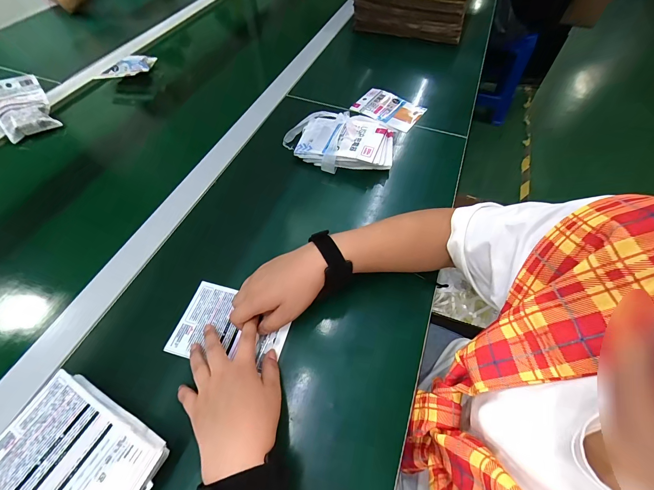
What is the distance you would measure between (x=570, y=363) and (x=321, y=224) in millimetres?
430

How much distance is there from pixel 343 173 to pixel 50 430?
49.7 centimetres

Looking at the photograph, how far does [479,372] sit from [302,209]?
404 millimetres

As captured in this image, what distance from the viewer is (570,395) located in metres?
0.210

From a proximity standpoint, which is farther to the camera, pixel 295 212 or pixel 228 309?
pixel 295 212

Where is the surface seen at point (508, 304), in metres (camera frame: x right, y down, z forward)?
(0.183, 0.060, 0.298)

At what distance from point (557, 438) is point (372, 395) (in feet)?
0.615

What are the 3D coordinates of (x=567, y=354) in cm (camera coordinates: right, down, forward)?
(17.5, 8.0, 21.5)

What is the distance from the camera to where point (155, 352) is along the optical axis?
1.948 feet

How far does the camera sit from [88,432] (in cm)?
28.1

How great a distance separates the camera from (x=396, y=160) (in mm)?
551

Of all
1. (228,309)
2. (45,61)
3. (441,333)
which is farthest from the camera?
(45,61)

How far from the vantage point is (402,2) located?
0.764 m

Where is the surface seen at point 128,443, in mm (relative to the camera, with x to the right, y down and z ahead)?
(-179, 179, 267)

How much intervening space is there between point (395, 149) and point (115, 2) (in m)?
1.186

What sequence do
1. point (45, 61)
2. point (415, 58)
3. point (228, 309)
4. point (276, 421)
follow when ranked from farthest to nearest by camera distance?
point (45, 61), point (415, 58), point (228, 309), point (276, 421)

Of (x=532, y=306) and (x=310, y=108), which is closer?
(x=532, y=306)

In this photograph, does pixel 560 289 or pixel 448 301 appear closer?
pixel 560 289

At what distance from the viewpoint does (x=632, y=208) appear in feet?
0.734

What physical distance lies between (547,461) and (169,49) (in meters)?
1.462

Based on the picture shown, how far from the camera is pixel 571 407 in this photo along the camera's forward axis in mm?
206

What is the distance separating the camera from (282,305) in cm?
33.9

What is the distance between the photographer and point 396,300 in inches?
16.16
